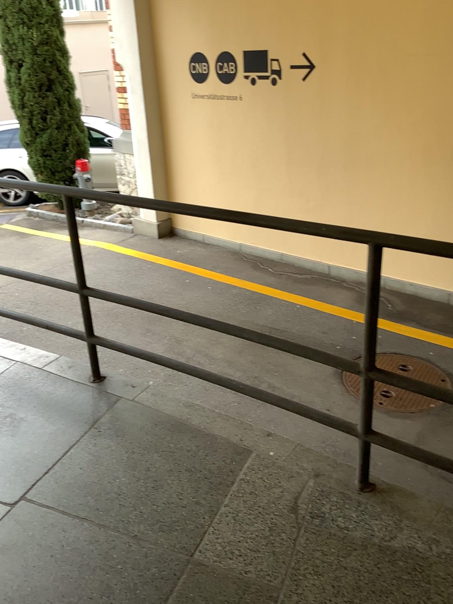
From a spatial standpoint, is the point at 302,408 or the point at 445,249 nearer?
the point at 445,249

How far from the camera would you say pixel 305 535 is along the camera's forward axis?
1.86 m

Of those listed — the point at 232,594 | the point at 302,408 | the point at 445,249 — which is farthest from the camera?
the point at 302,408

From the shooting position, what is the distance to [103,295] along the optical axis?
2.45 metres

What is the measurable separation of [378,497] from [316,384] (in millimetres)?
2272

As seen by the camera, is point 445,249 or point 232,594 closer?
point 445,249

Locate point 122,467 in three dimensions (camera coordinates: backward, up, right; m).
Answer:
(-2.17, -0.62, -0.39)

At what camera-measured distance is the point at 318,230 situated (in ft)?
6.17

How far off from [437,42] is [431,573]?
4.41m

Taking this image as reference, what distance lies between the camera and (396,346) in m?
4.66

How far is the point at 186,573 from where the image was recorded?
1752mm

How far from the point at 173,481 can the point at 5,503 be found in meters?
0.59

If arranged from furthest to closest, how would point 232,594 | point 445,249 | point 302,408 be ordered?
point 302,408 > point 232,594 > point 445,249

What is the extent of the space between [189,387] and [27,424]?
1025mm

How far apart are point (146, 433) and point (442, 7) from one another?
414 cm

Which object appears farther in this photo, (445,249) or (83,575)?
(83,575)

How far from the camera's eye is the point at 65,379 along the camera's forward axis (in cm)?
276

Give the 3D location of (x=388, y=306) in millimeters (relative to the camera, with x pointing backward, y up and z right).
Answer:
(-4991, -36, 1405)

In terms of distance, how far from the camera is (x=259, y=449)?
2.24 metres

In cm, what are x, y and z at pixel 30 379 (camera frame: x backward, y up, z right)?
(-277, -37, -95)

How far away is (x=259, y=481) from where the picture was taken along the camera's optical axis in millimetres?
2076

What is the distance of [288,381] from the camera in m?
4.27

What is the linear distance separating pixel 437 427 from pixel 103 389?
211 centimetres
